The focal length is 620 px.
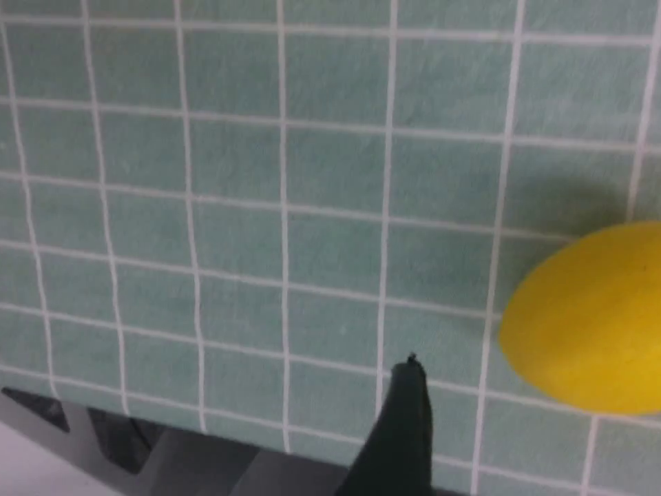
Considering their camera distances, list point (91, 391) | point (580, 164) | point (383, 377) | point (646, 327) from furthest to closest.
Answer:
point (91, 391) → point (383, 377) → point (580, 164) → point (646, 327)

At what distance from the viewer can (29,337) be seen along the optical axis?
0.365 metres

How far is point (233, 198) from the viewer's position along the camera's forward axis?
29.4 centimetres

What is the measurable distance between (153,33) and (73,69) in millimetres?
48

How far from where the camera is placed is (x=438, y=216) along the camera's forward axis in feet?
0.860

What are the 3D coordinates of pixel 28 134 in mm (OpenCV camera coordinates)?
(-151, -57, 324)

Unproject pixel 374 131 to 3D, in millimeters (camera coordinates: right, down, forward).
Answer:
(18, -49, 262)

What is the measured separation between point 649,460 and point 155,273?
0.805 ft

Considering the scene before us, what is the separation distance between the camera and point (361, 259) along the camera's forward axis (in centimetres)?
28.0

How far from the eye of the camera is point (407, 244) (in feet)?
0.887

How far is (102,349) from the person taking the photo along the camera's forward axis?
348 mm

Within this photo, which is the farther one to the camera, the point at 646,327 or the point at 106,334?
the point at 106,334

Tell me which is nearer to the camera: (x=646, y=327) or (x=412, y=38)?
(x=646, y=327)

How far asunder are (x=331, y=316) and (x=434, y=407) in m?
0.064

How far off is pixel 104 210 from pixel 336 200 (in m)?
0.124

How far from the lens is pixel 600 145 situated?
0.232 m

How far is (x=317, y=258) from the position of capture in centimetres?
28.8

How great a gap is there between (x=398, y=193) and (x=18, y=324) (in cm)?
23.7

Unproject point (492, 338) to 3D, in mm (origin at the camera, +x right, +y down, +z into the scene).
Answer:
(71, 40, 269)

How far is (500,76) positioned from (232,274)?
153 millimetres

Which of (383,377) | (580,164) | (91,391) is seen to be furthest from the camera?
(91,391)

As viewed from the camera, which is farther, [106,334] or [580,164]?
[106,334]

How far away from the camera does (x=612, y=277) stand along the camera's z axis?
0.631ft
